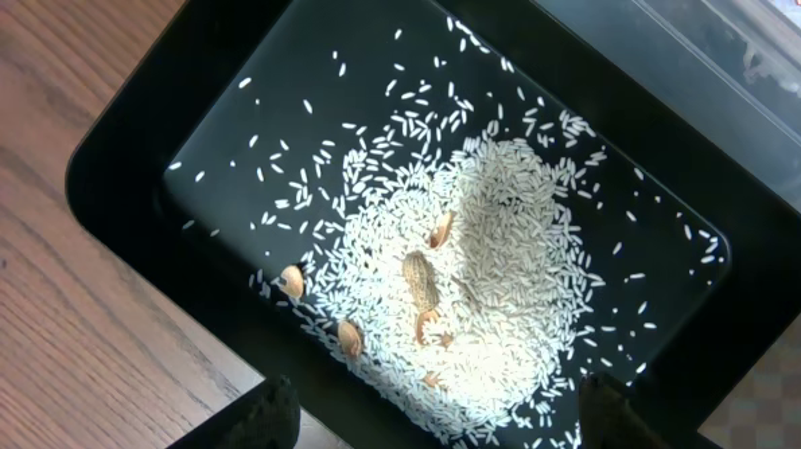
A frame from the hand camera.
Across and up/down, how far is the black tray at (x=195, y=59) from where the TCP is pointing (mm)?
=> Left 106 mm, up 61 mm.
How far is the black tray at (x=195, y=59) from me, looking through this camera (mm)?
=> Approximately 194 mm.
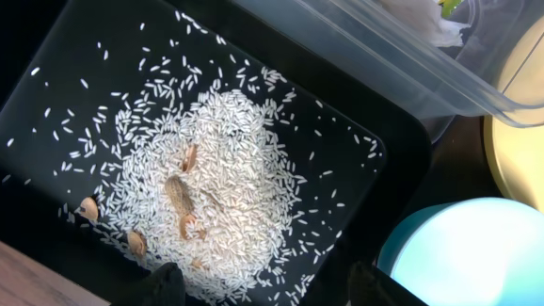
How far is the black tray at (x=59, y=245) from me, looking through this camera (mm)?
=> Approximately 193 mm.
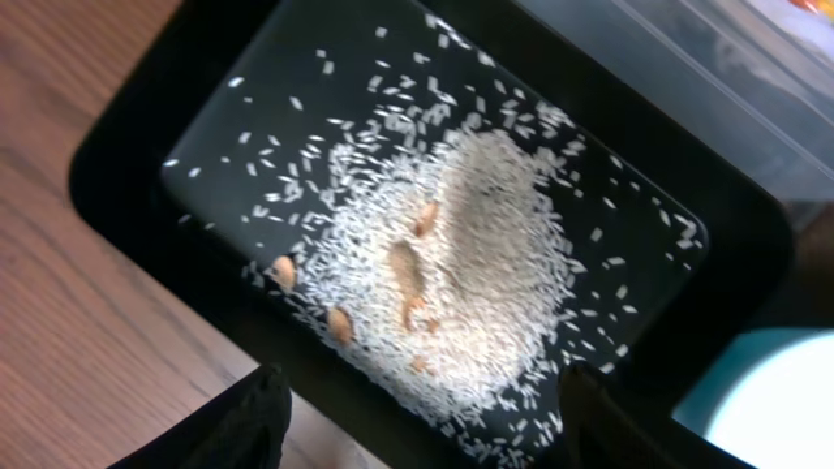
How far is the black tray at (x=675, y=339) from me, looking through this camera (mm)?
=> Approximately 194 mm.
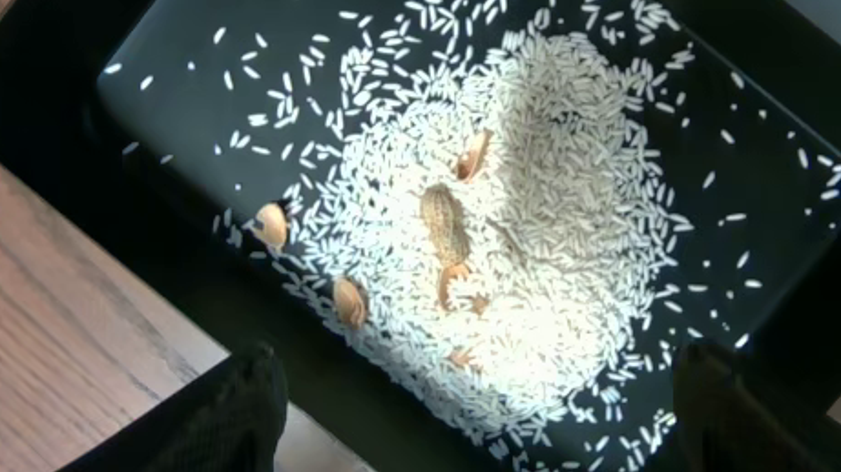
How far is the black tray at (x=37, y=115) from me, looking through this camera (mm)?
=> Approximately 200 mm.
